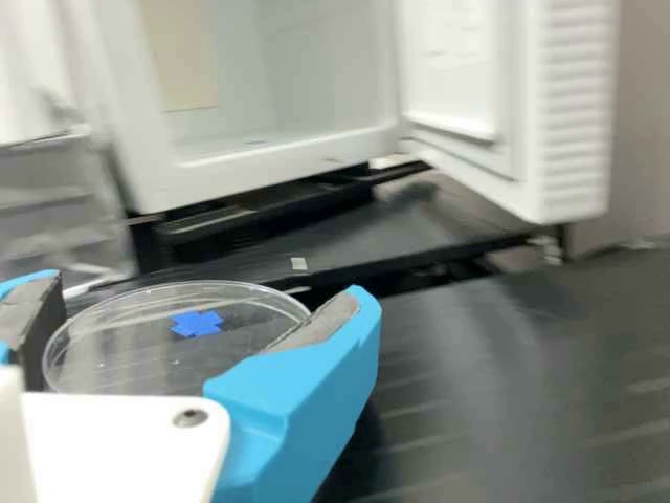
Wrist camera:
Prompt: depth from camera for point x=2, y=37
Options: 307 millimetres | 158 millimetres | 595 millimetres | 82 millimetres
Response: 307 millimetres

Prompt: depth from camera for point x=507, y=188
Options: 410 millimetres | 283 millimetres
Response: 283 millimetres

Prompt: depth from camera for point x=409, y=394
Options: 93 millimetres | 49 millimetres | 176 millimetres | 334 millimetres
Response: 176 millimetres

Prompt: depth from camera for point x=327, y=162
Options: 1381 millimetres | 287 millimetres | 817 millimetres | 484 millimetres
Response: 484 millimetres

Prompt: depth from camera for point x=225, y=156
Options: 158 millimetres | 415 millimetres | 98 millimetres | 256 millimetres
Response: 415 millimetres

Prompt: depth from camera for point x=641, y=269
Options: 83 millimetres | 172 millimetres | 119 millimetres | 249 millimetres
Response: 249 millimetres

